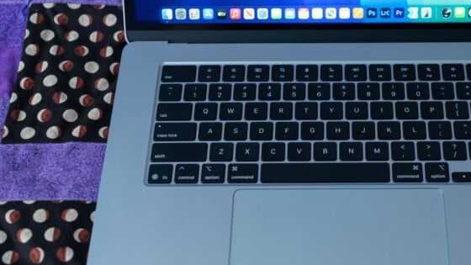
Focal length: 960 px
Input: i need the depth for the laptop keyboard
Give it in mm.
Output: The laptop keyboard sits about 723 mm away.
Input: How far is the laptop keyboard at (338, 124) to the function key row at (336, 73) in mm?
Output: I get 46 mm.
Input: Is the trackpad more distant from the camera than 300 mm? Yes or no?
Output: yes
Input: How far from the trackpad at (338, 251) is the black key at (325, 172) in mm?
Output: roughly 62 mm
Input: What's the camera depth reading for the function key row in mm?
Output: 746 mm or so.
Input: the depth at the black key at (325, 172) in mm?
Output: Close to 702 mm.
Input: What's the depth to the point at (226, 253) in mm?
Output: 671 mm from the camera.
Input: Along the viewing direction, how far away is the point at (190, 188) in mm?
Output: The point at (190, 188) sits about 696 mm away.
